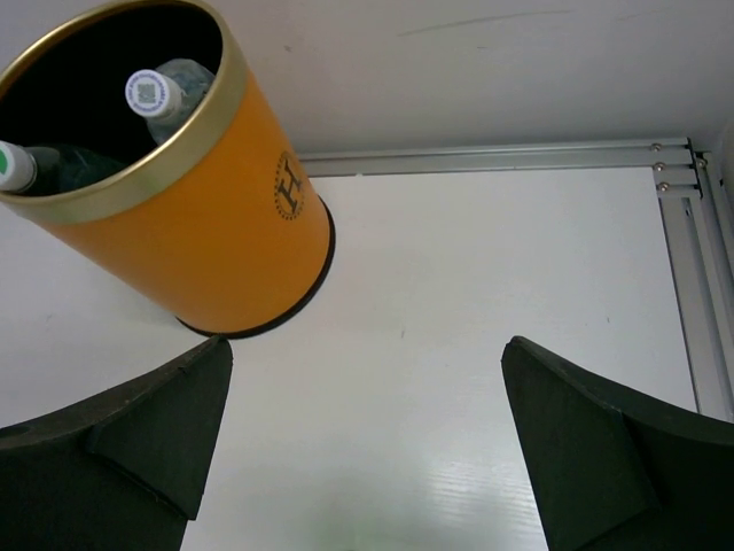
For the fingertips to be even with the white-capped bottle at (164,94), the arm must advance 0.198 meters.
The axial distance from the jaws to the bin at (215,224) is 0.194 meters.
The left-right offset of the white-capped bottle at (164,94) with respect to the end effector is 0.130 meters to the left.
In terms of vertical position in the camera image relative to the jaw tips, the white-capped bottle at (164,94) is further up.
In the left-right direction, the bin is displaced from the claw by 0.125 meters to the left.
